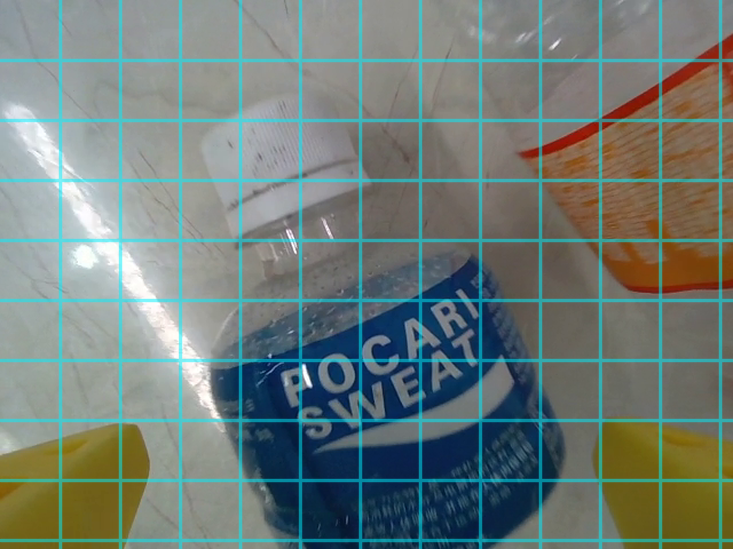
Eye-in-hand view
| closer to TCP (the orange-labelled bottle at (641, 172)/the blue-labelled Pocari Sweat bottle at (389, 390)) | The blue-labelled Pocari Sweat bottle. |
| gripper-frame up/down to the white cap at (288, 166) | 2 in up. |
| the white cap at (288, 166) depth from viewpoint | 3 in. |
